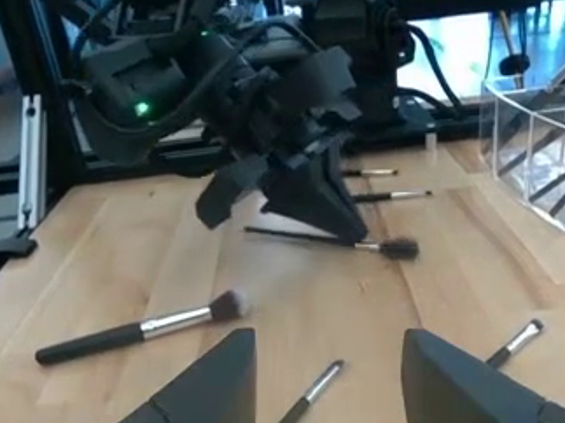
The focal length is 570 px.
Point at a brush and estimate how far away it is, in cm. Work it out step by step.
Pixel: (228, 306)
Edges: (41, 364), (246, 300)
Apparent size = √((246 − 41)² + (364 − 300)²) = 215 px
Physical size ≈ 13.6 cm
Distance = focal length × physical size / apparent size = 570 × 13.6 / 215 = 36.1 cm
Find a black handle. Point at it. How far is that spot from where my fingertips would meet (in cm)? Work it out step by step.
Where the fingertips would meet: at (335, 354), depth ≈ 10.9 cm
Black handle: at (123, 334), depth ≈ 36.5 cm
Forward = object depth − fingertip depth = 36.5 − 10.9 = 25.6 cm
Right of the fingertips ≈ -11.1 cm
Down from the fingertips ≈ 3.1 cm
Total distance = √(forward² + right² + down²) = √(25.6² + (-11.1)² + 3.1²) = 28.1 cm
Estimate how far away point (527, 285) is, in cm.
37.1
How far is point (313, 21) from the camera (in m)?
0.565
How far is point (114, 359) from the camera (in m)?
0.356
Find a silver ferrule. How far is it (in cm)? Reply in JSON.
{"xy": [174, 322], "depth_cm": 37.4}
